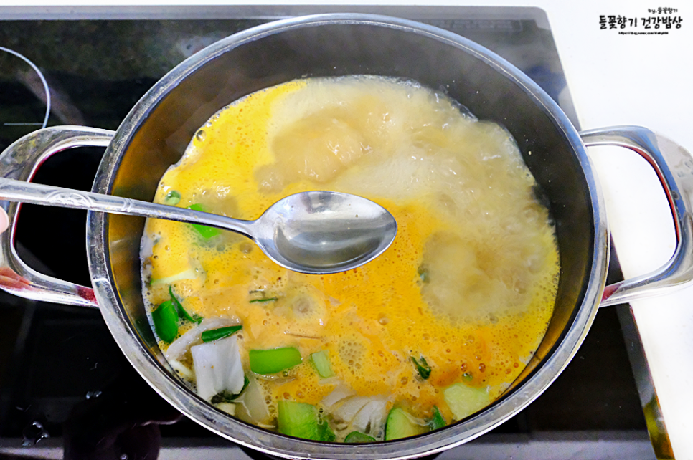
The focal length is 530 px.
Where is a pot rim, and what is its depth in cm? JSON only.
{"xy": [309, 446], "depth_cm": 20.8}
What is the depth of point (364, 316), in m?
0.268
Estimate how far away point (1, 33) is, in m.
0.339
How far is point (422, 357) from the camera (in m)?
0.261
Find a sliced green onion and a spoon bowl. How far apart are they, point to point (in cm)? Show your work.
Sliced green onion: at (273, 360), depth ≈ 25.7 cm
Spoon bowl: at (324, 231), depth ≈ 27.6 cm
Offset across the image ≈ 6.7 cm
Depth offset = 27.6 - 25.7 = 1.9 cm
Total distance = √(offset across the image² + depth offset²) = √(6.7² + 1.9²) = 7.0 cm
